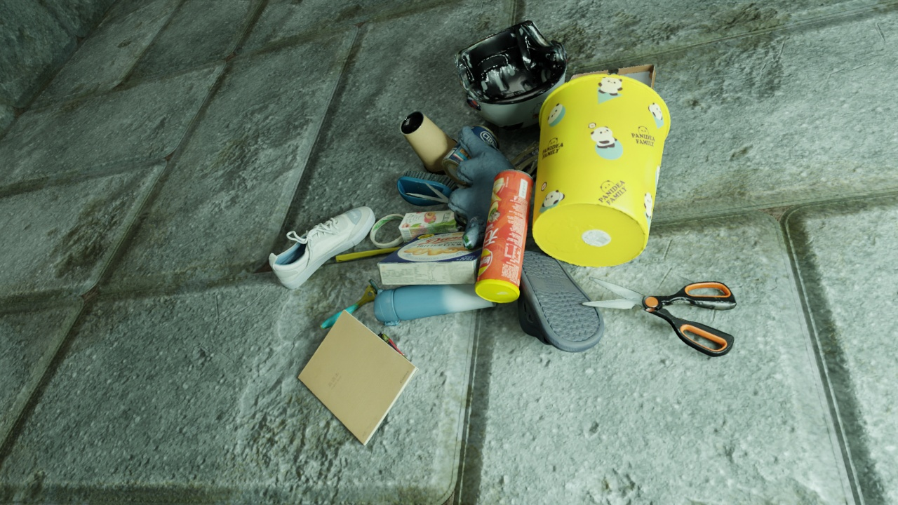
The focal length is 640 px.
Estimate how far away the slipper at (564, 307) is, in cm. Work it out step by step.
Opposite edges: (524, 252), (598, 341)
Physical size parallel to the image plane ≈ 18.6 cm
Size in the image = √((598 - 524)² + (341 - 252)²) = 116 px
Depth = focal length × physical size / size in the image = 640 × 18.6 / 116 = 102.6 cm
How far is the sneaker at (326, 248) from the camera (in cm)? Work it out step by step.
Opposite edges: (275, 276), (369, 207)
Physical size parallel to the image plane ≈ 24.1 cm
Size in the image = √((369 - 275)² + (276 - 207)²) = 117 px
Depth = focal length × physical size / size in the image = 640 × 24.1 / 117 = 131.8 cm
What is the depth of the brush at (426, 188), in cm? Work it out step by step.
Opposite edges: (398, 178), (456, 188)
Physical size parallel to the image plane ≈ 12.4 cm
Size in the image = √((456 - 398)² + (188 - 178)²) = 59 px
Depth = focal length × physical size / size in the image = 640 × 12.4 / 59 = 134.5 cm
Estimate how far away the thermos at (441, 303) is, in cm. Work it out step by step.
Opposite edges: (373, 311), (475, 292)
Physical size parallel to the image plane ≈ 18.3 cm
Size in the image = √((475 - 373)² + (311 - 292)²) = 104 px
Depth = focal length × physical size / size in the image = 640 × 18.3 / 104 = 112.6 cm
